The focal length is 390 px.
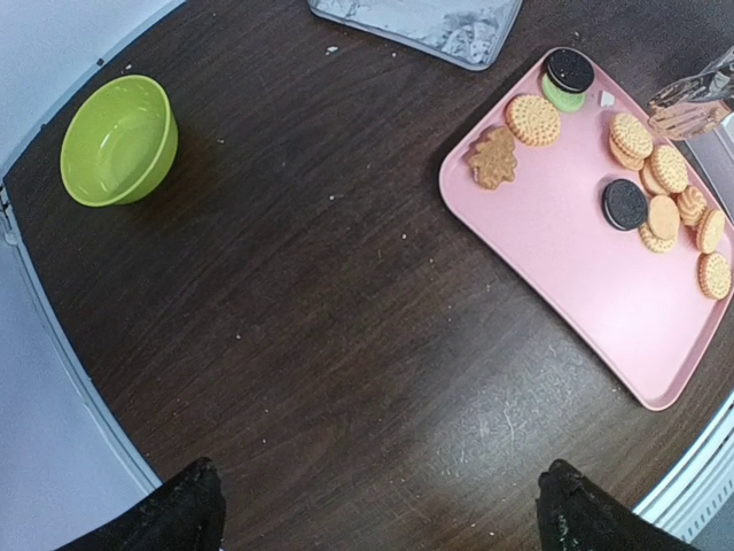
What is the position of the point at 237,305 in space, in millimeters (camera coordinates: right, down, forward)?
(-108, 14, 288)

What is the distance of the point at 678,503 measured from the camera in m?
0.29

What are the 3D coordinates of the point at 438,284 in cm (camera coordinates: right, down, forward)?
(4.7, -0.3, 29.2)

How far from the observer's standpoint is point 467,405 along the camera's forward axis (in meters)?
0.29

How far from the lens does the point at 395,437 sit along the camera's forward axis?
0.939 ft

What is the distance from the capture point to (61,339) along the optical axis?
28.5cm

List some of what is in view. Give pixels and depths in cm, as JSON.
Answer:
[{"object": "cookies", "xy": [665, 195], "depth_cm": 28.2}, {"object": "green bowl", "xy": [118, 140], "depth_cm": 27.7}, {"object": "foil-lined metal tray", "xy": [424, 23], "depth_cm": 29.9}]

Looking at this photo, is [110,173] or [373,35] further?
[373,35]

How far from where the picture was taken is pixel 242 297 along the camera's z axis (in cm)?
28.9

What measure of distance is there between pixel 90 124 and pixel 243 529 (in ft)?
1.25

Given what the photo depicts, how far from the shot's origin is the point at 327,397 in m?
0.29

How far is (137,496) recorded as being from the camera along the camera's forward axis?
281mm

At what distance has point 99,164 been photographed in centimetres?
27.1

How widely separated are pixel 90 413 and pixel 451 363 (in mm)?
340

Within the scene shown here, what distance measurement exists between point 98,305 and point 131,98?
0.19 m

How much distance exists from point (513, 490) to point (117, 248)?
0.40m

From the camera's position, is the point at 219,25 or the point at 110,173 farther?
the point at 219,25
